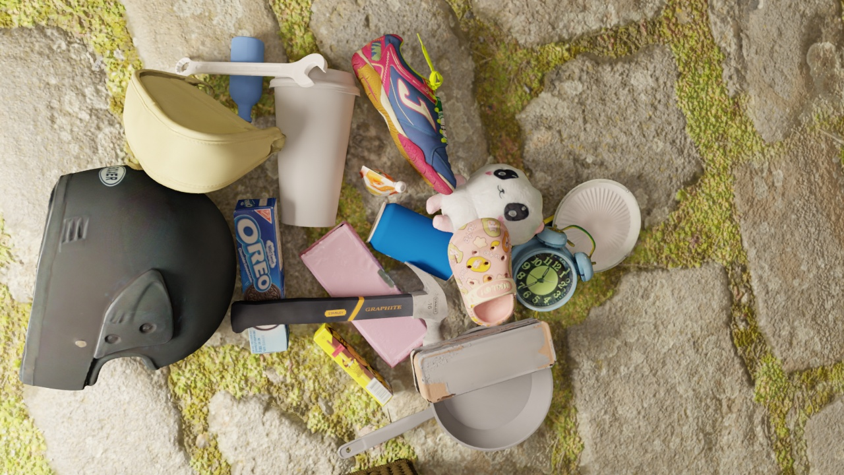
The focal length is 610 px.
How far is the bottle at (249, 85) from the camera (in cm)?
90.9
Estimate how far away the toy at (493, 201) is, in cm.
92.6
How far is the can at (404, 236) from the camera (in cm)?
93.2
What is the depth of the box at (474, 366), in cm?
90.6
